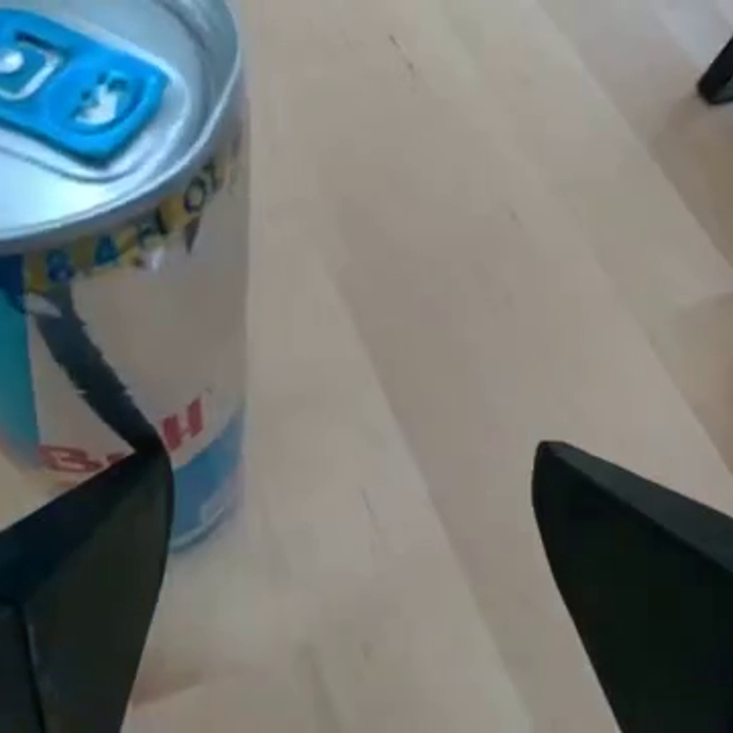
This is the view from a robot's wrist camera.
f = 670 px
If this photo were rotated 180 degrees, which side would the metal bracket at (725,88) be on, left or right?
a: right
b: left
b
Quick one, camera's view: which side of the metal bracket at (725,88) is closer to the gripper, right or left?
a: right
b: left
b
